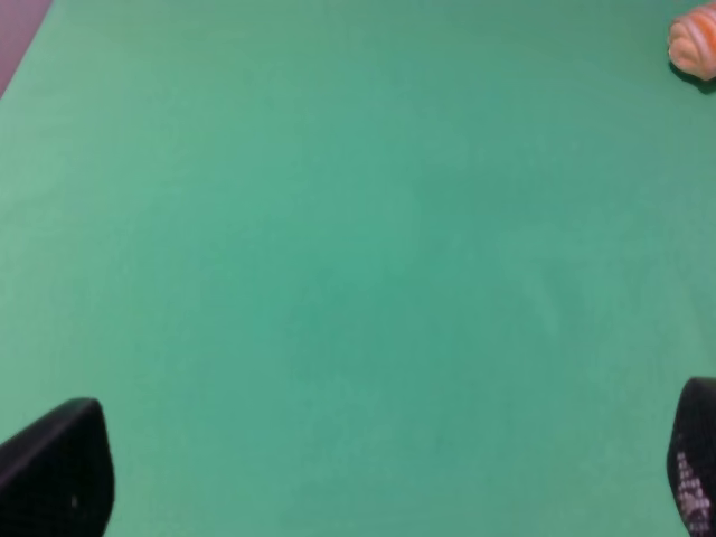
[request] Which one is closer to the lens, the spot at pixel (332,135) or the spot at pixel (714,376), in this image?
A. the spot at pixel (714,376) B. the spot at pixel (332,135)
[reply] A. the spot at pixel (714,376)
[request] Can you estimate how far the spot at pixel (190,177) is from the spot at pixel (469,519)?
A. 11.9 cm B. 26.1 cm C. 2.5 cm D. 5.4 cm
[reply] B. 26.1 cm
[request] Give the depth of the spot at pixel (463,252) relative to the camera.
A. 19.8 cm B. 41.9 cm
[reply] B. 41.9 cm
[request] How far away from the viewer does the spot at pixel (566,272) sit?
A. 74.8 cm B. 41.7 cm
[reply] B. 41.7 cm
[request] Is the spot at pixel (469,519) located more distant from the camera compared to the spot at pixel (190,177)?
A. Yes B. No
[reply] B. No
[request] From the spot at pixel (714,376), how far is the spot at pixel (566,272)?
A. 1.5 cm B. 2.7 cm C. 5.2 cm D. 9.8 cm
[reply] D. 9.8 cm
